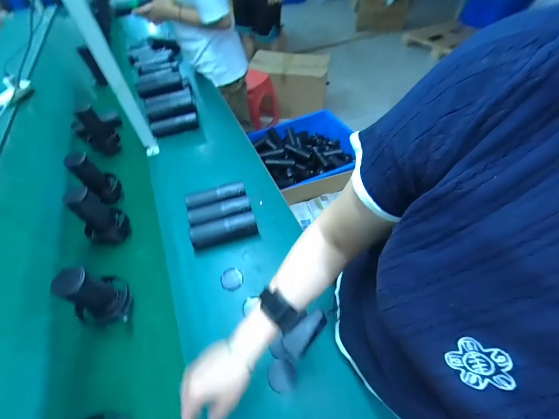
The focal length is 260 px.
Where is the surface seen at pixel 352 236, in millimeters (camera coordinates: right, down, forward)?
(100, 36, 349)

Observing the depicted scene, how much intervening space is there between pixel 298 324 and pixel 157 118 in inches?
34.87

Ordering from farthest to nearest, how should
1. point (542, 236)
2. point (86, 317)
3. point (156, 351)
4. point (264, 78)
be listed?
1. point (264, 78)
2. point (156, 351)
3. point (86, 317)
4. point (542, 236)

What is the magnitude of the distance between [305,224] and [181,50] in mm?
1068

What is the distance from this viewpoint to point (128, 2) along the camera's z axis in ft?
3.31

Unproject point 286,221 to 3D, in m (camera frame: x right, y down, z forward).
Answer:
(0.019, 0.031, 0.687)

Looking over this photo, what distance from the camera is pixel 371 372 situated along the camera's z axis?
15.04 inches

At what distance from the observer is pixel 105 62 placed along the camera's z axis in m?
0.69

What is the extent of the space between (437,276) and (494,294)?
0.03 meters

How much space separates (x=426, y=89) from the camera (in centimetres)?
18.7

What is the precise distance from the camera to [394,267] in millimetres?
223

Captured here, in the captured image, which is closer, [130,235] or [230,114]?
[130,235]

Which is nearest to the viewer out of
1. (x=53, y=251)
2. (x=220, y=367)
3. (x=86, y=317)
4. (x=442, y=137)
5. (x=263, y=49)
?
(x=442, y=137)

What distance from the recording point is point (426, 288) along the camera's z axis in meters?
0.20

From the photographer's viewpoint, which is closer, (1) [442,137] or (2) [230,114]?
(1) [442,137]

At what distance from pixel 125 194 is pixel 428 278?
2.711 ft

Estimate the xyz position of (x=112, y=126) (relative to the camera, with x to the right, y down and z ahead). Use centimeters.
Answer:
(-58.4, -29.0, 89.9)

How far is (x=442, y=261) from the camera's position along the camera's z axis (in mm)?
188

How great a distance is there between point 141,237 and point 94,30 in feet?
1.77

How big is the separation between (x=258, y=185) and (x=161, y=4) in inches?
38.72

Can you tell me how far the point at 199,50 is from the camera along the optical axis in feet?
3.97

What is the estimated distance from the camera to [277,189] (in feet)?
2.45

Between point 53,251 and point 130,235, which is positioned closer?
point 130,235
